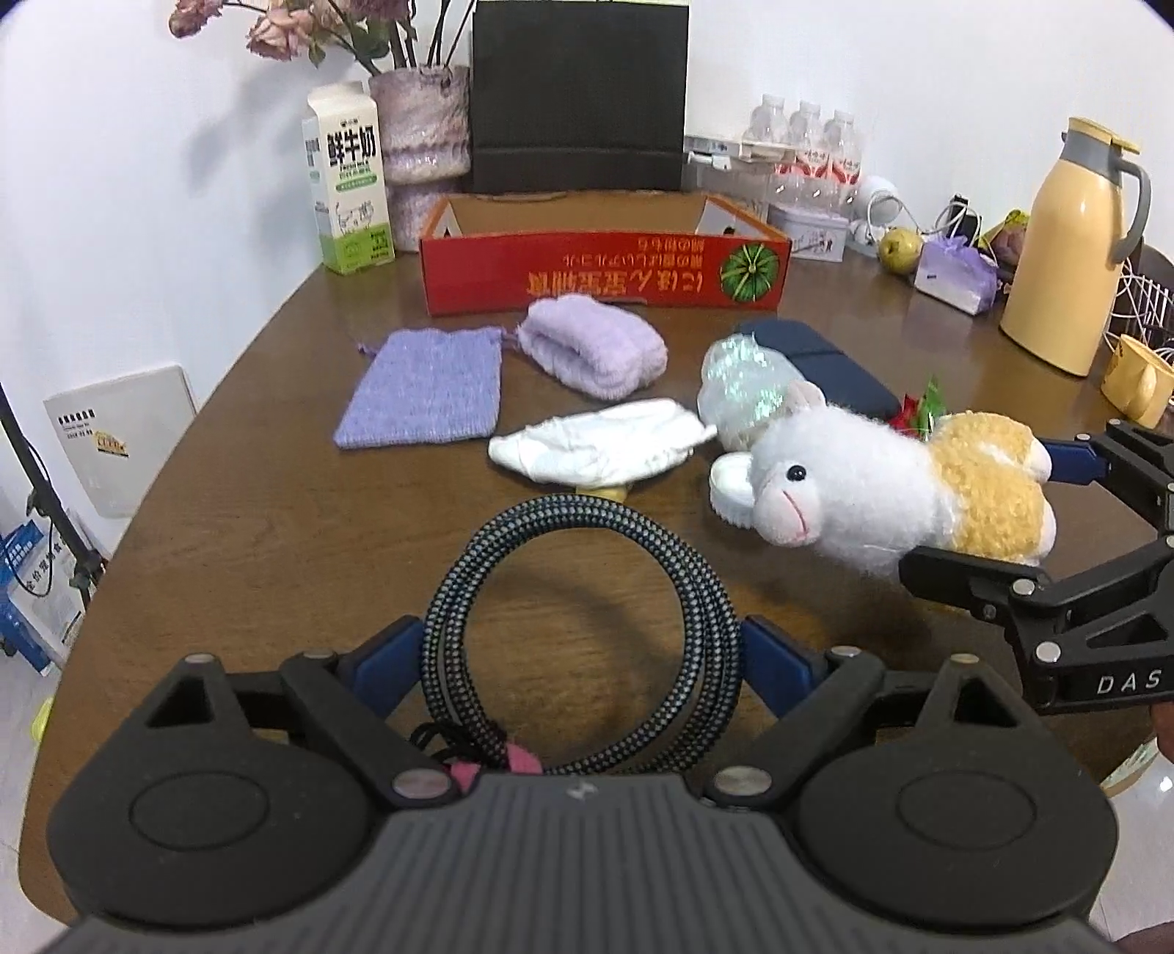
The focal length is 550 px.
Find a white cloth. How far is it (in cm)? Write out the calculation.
Position in the image: (602, 441)
Edge pixels: (505, 468), (713, 426)
Size in pixels = √((713 − 505)² + (468 − 426)²) = 212 px
Physical size ≈ 10.9 cm
Depth = focal length × physical size / size in pixels = 550 × 10.9 / 212 = 28.3 cm
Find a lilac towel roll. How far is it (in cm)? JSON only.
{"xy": [595, 349], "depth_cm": 31.1}
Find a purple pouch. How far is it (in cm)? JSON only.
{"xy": [426, 390], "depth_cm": 33.8}
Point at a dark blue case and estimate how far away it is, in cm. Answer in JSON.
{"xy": [822, 360], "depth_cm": 33.5}
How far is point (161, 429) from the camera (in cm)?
79.7
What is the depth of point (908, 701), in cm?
8.3
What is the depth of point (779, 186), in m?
0.654
